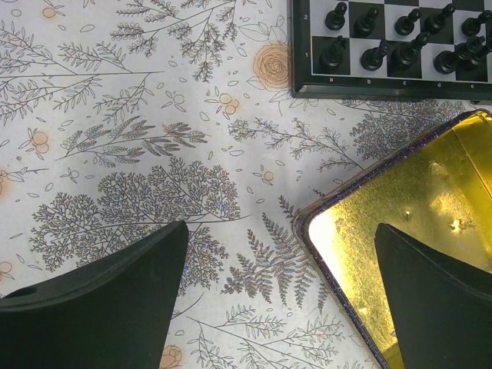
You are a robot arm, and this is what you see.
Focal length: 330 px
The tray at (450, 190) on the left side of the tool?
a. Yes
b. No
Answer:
b
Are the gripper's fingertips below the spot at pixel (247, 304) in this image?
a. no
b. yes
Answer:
a
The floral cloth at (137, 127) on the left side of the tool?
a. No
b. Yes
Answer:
b
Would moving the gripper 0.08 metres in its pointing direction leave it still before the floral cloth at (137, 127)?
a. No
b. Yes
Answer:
b
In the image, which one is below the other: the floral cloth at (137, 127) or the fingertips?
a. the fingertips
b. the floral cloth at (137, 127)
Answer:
a
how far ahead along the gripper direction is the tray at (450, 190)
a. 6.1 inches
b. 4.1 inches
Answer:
b
